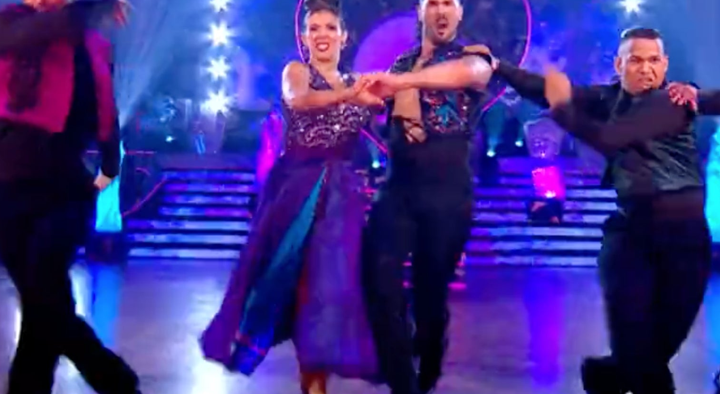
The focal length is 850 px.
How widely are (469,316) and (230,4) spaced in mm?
12191

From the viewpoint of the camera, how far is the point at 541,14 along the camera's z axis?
670 inches

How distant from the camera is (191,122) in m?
16.6

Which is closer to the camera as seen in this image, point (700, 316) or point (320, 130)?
point (320, 130)

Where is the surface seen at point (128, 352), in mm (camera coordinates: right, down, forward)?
(-1286, 860, 4897)

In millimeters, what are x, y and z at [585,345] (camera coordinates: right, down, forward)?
(1384, 903, 5244)

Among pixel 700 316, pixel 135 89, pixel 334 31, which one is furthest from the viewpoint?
pixel 135 89

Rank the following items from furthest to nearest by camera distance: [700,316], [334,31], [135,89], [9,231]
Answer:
[135,89]
[700,316]
[334,31]
[9,231]

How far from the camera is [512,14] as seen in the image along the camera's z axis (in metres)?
16.7

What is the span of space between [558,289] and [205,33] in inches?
428

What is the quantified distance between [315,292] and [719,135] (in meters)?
8.68

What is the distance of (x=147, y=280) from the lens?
28.6 ft

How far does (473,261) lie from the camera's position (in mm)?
10594

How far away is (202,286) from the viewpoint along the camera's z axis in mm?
8273

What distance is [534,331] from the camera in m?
5.76

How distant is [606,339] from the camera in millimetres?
5370

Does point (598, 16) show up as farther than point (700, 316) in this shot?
Yes

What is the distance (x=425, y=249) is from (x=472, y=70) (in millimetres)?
716

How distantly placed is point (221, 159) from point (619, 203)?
10.2m

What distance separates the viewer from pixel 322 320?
320 cm

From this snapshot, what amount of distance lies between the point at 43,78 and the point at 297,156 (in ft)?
3.40

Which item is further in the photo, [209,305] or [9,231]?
[209,305]

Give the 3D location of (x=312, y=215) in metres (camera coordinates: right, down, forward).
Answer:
(-0.18, 0.07, 3.27)
